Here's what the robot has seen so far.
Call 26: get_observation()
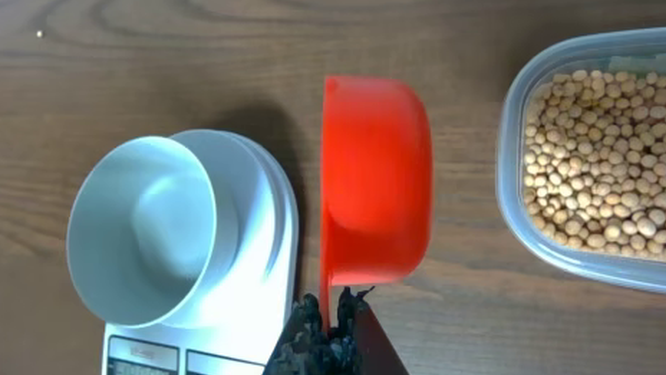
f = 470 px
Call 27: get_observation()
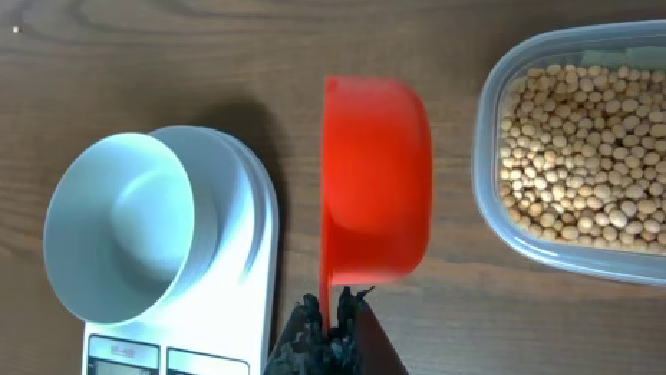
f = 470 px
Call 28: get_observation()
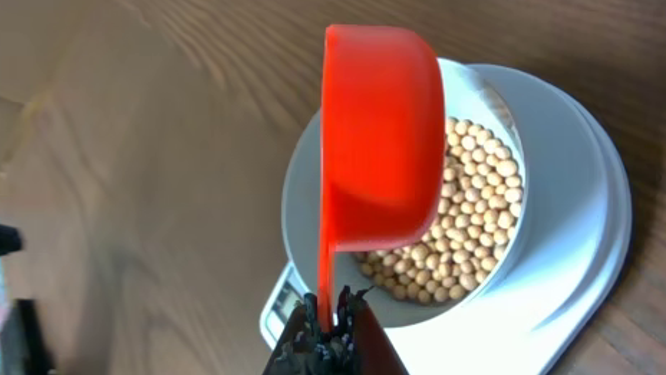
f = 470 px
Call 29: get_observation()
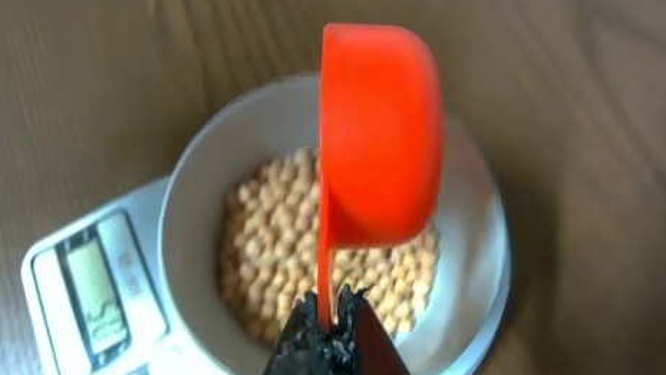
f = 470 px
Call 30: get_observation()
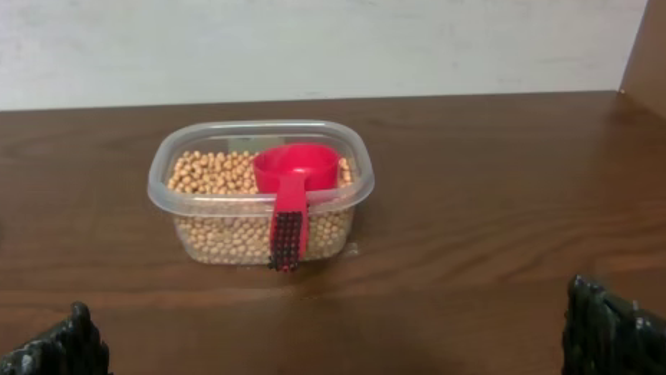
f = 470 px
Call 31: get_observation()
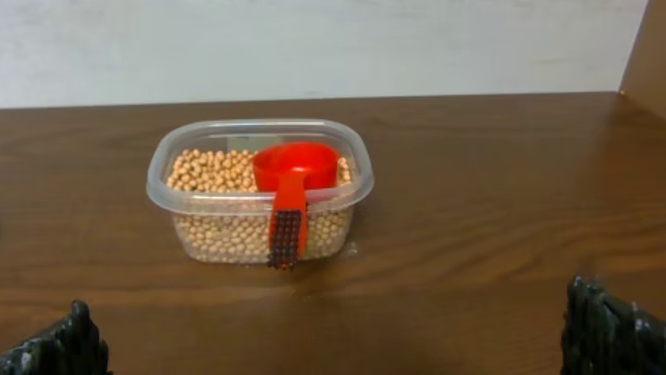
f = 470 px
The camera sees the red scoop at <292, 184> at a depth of 31.2cm.
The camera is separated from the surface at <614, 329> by 7.8cm.
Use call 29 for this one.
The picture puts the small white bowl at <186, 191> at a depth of 17.4cm.
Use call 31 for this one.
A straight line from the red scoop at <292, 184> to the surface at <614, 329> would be 24.6cm long.
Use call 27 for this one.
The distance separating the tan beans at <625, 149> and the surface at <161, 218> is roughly 28.4cm.
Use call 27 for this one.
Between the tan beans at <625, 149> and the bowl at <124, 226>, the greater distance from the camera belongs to the bowl.
